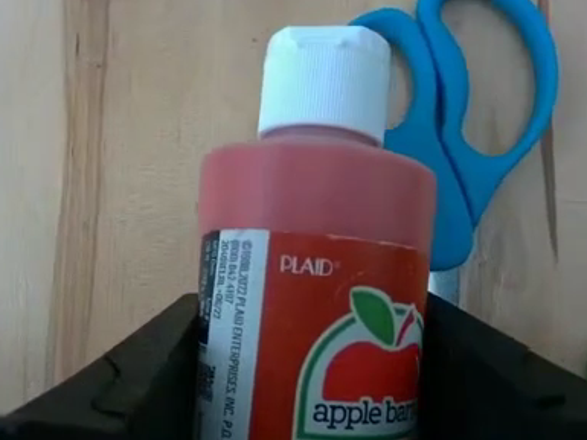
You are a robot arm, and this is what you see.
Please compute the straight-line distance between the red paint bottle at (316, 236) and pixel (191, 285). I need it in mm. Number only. 61
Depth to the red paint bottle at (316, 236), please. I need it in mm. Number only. 77
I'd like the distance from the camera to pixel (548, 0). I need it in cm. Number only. 13
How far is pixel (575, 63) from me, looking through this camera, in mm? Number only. 132
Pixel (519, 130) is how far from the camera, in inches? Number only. 5
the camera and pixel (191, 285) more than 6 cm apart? Yes.
